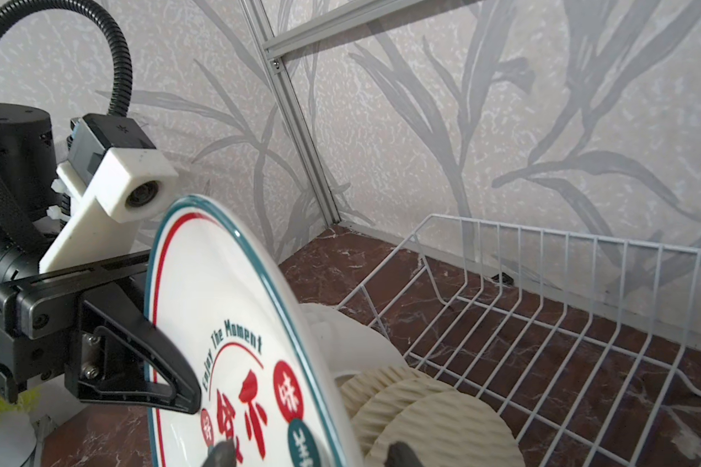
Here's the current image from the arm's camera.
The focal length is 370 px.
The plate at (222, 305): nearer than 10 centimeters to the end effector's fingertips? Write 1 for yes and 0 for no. 1
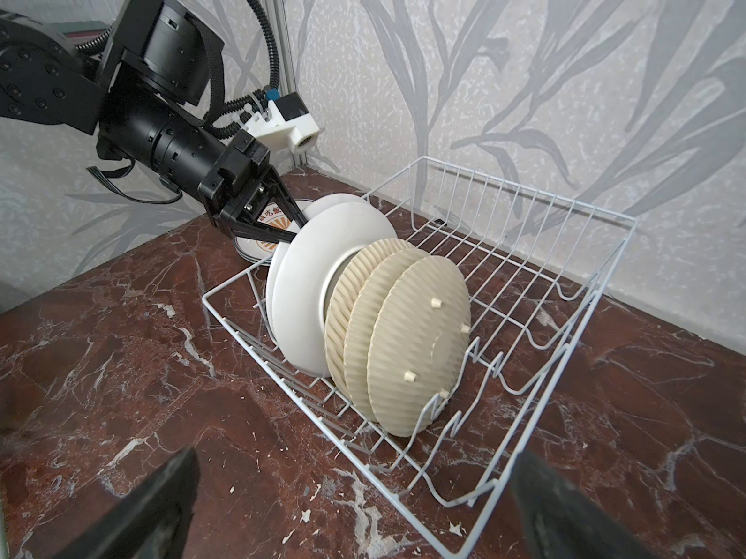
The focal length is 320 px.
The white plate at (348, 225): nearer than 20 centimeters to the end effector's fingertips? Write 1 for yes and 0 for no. 0
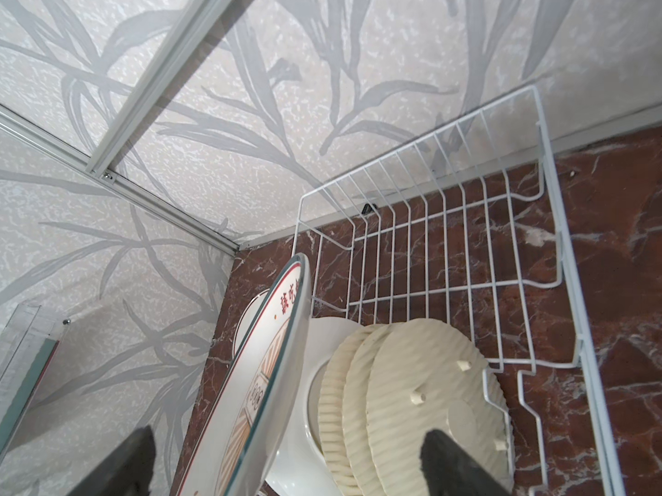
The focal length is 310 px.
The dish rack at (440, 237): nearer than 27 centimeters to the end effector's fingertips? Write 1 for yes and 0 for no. 0
